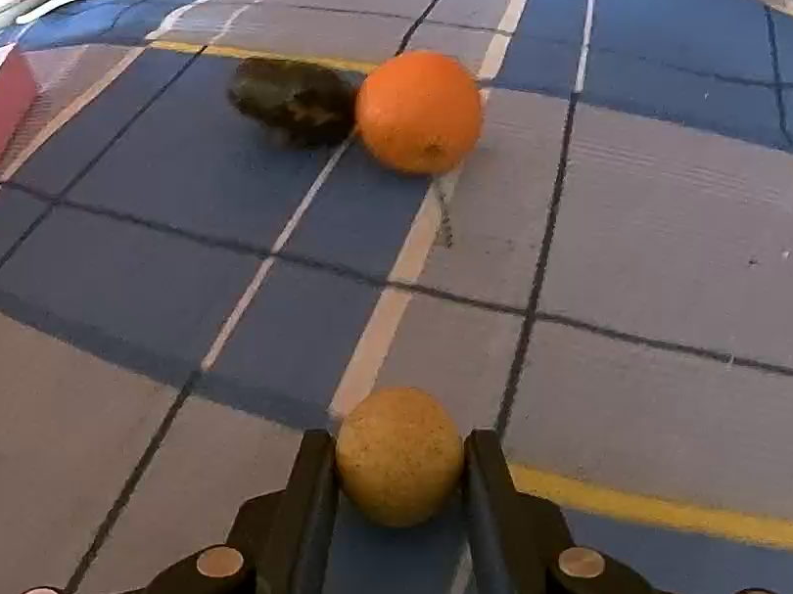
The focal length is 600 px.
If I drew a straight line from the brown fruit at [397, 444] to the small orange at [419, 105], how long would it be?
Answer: 10.8 cm
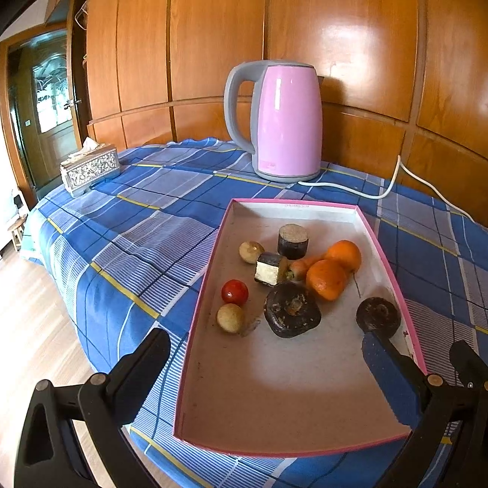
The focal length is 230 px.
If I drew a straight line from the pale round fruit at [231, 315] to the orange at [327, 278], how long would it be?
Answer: 9.2 cm
